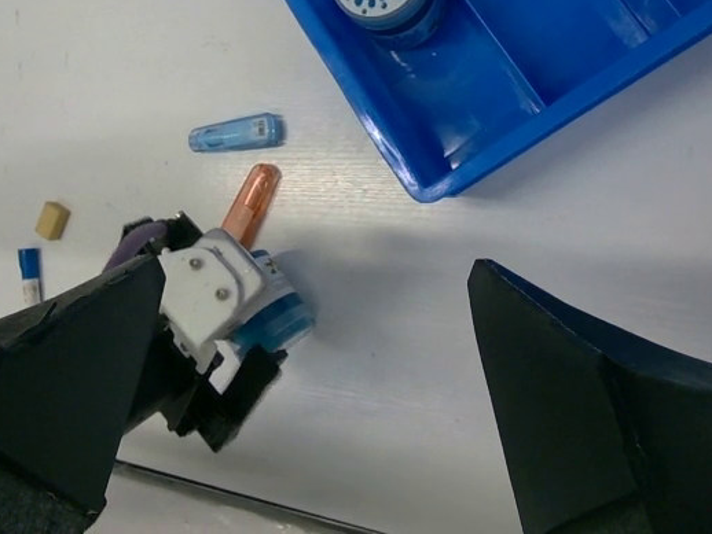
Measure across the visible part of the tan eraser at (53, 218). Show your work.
Actual span ≈ 3.9 cm
Endpoints: (44, 237), (61, 203)
Apparent span = √((61 − 44)² + (237 − 203)²) = 38 px
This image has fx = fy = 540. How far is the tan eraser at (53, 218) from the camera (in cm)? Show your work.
Depth = focal length × actual span / apparent span = 540 × 3.9 / 38 = 55.4 cm
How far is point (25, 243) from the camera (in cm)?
54.6
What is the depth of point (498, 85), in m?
0.377
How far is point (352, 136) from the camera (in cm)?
42.0
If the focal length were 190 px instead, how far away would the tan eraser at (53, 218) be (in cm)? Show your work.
Depth = focal length × actual span / apparent span = 190 × 3.9 / 38 = 19.5 cm
